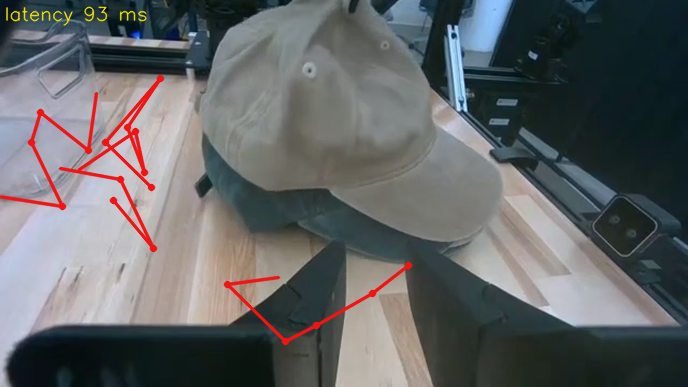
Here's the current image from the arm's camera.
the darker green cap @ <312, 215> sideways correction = 0.04m left
